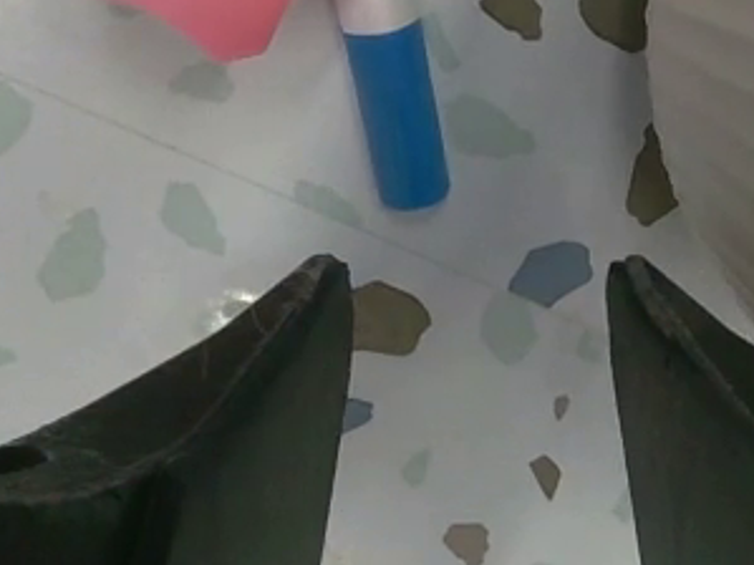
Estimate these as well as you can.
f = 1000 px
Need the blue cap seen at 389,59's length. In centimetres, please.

3.0

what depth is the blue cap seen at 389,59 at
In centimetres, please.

15.7

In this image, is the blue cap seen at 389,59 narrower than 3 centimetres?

Yep

